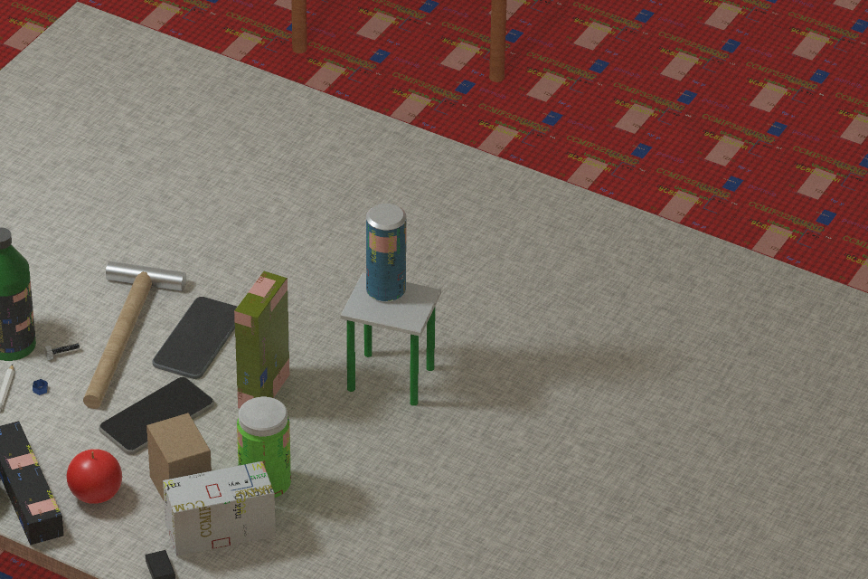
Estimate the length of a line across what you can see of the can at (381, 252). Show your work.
Physical span ≈ 5.1 cm
Edges: (366, 252), (405, 252)
Span in the image = 405 − 366 = 39 px
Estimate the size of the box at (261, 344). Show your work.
Physical span ≈ 16.7 cm
Edges: (260, 275), (263, 396)
Span in the image = √((263 − 260)² + (396 − 275)²) = 121 px
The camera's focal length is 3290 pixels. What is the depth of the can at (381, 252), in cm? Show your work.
Distance from the camera = focal length × physical span ÷ span in the image = 3290 × 5.1 ÷ 39 = 430.2 cm
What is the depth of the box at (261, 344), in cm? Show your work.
Distance from the camera = focal length × physical span ÷ span in the image = 3290 × 16.7 ÷ 121 = 454.1 cm
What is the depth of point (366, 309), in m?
4.383
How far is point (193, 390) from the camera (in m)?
4.453
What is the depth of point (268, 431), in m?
4.225
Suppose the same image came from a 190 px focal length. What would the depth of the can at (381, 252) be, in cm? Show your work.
Distance from the camera = focal length × physical span ÷ span in the image = 190 × 5.1 ÷ 39 = 24.8 cm
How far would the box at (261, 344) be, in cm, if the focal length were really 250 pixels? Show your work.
Distance from the camera = focal length × physical span ÷ span in the image = 250 × 16.7 ÷ 121 = 34.5 cm
